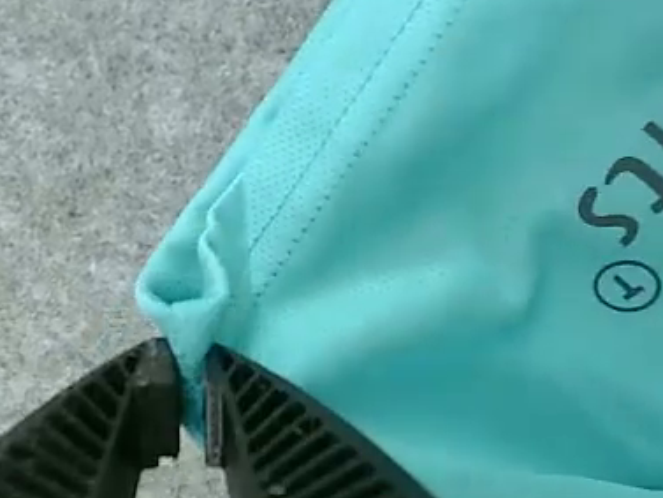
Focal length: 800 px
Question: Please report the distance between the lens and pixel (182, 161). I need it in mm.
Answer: It's 160 mm away.

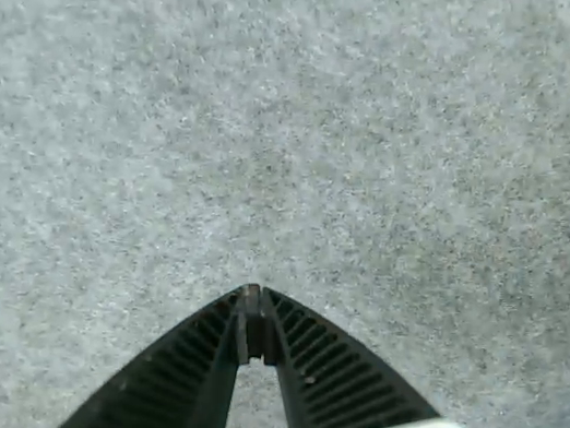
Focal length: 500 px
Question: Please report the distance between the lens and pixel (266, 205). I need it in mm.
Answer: It's 199 mm away.

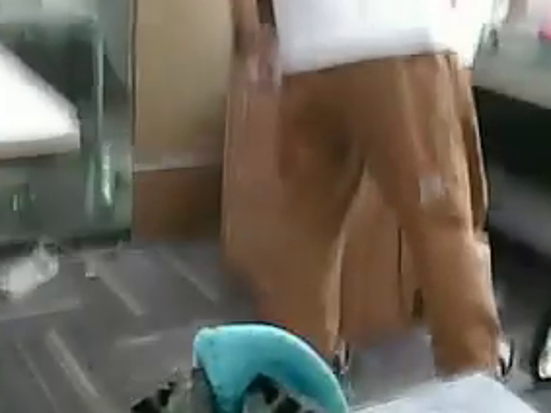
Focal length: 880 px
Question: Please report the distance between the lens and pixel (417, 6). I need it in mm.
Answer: It's 1666 mm away.

